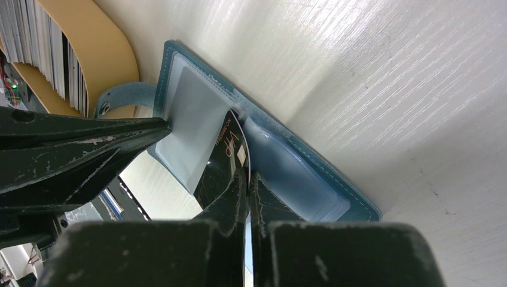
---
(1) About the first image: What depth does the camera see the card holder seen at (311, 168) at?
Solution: Approximately 13.0 cm
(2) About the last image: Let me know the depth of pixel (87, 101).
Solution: Approximately 17.8 cm
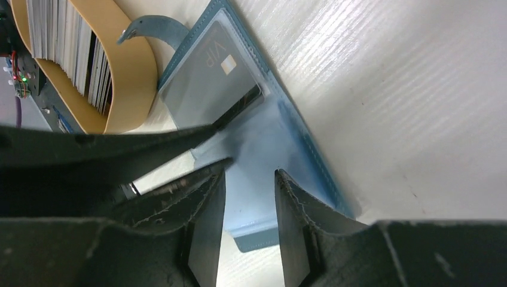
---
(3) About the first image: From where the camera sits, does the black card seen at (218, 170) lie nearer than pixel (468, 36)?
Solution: No
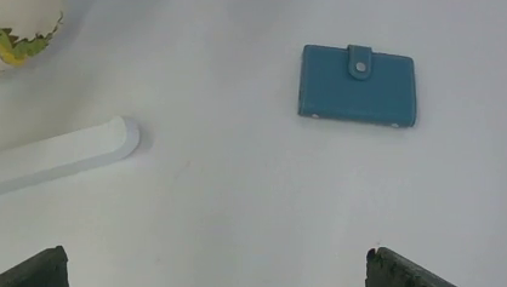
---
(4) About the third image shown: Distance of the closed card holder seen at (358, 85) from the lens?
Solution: Approximately 49.2 cm
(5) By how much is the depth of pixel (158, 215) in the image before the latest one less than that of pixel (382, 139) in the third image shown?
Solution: 40.4 cm
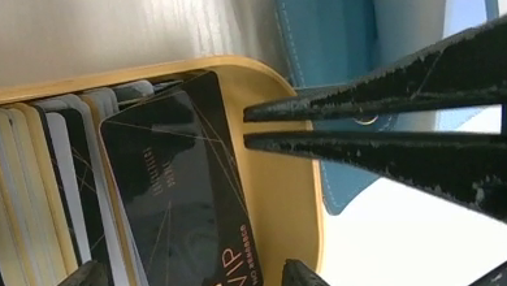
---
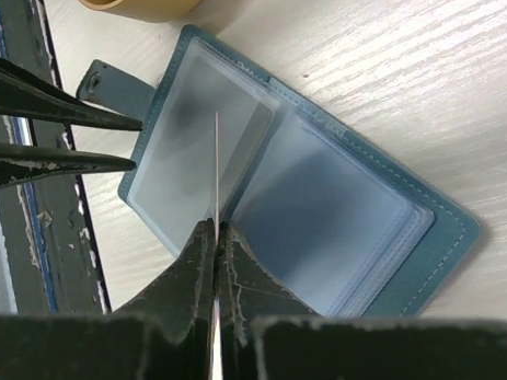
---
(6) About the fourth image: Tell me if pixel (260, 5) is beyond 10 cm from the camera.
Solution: Yes
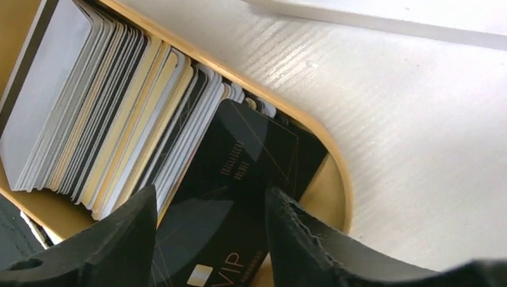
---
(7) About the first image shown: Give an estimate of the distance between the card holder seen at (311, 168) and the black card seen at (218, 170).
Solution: Approximately 6.5 cm
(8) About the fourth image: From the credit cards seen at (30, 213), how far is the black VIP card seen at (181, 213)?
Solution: Approximately 4.8 cm
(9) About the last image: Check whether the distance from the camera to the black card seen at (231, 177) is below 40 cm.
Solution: Yes
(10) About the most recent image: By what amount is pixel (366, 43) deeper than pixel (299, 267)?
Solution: Approximately 7.2 cm
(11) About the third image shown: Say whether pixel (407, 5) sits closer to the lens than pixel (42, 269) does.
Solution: No
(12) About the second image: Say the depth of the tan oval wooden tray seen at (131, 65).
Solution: Approximately 19.1 cm
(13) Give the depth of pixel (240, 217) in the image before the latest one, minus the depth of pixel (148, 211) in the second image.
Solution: 8.3 cm
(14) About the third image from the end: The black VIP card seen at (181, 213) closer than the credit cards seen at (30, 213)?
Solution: No
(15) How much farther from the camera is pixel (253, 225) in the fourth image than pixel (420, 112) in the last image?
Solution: 5.0 cm
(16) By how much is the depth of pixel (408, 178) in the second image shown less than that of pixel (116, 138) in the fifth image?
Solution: 14.7 cm
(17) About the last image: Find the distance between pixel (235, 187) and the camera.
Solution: Approximately 15.0 cm
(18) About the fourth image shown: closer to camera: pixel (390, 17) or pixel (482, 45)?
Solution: Pixel (482, 45)
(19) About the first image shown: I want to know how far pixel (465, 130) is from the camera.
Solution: Approximately 9.2 cm
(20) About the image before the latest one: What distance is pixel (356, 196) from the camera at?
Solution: Approximately 17.5 cm
